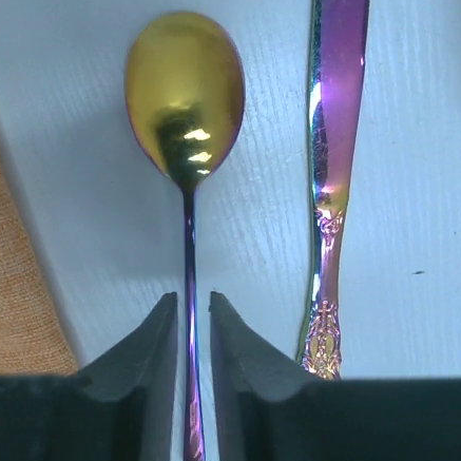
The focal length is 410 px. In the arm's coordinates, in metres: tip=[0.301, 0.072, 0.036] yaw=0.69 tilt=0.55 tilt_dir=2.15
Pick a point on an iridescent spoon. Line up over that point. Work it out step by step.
Iridescent spoon: at (185, 80)
Spot straight below the gripper: (189, 280)
Gap right in the image: about -0.002 m
Gap up in the image: about 0.075 m
Image right, in the arm's axes = (cos(yaw), sin(yaw)) = (cos(0.69), sin(0.69)) = (0.771, 0.637)
Image up, in the arm's axes = (-sin(yaw), cos(yaw)) = (-0.637, 0.771)
Move = gap right * image right + gap up * image up = -0.002 * (0.771, 0.637) + 0.075 * (-0.637, 0.771) = (-0.049, 0.057) m
New position = tip + move = (0.301, 0.072) + (-0.049, 0.057) = (0.252, 0.129) m
Length of the move = sqrt((-0.049)^2 + 0.057^2) = 0.075 m
Lined up before moving (within 0.02 m)? 0.075 >= 0.02, so no
